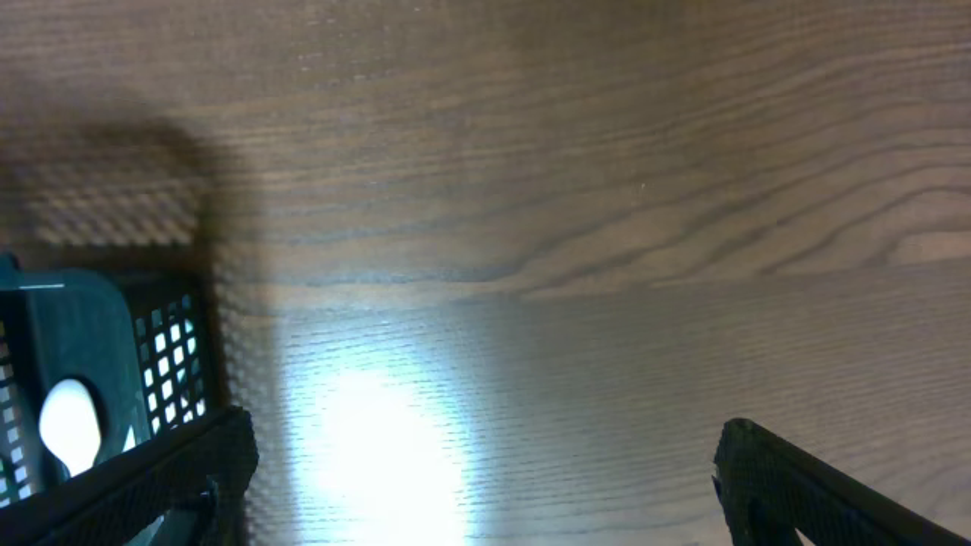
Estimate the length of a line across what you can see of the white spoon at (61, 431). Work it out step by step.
Real size: about 3.5 cm
Endpoints: (42, 441), (95, 415)
Apparent size = sqrt((95 - 42)^2 + (441 - 415)^2) = 59 px
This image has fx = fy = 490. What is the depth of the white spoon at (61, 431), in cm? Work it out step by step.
Depth = focal length * real size / apparent size = 490 * 3.5 / 59 = 29.1 cm
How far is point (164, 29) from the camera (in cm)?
26.2
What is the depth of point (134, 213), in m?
0.28
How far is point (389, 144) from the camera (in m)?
0.28
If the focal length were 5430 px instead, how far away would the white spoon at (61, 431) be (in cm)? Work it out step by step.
Depth = focal length * real size / apparent size = 5430 * 3.5 / 59 = 322.1 cm
